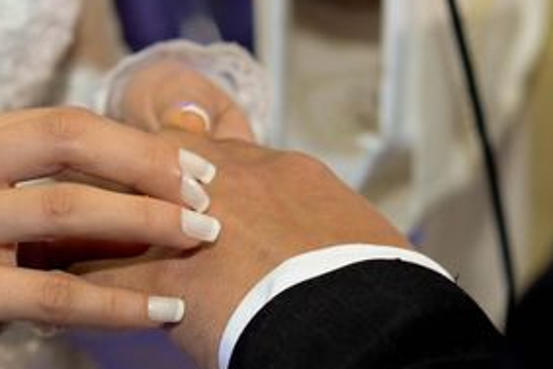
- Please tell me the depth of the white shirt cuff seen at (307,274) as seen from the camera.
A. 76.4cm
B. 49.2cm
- A.
